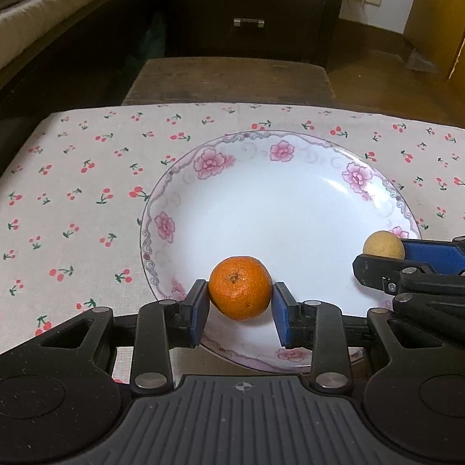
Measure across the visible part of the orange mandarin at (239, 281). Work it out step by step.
Actual size ≈ 3.2 cm
Opposite edges: (236, 256), (245, 320)
Apparent size = √((245 - 236)² + (320 - 256)²) = 65 px
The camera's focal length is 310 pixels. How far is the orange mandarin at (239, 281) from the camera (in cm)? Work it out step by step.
Depth = focal length · actual size / apparent size = 310 · 3.2 / 65 = 15.3 cm
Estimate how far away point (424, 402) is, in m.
0.047
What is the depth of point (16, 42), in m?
0.234
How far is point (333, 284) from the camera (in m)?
0.196
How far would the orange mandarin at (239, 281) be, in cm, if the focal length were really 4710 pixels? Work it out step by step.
Depth = focal length · actual size / apparent size = 4710 · 3.2 / 65 = 231.9 cm
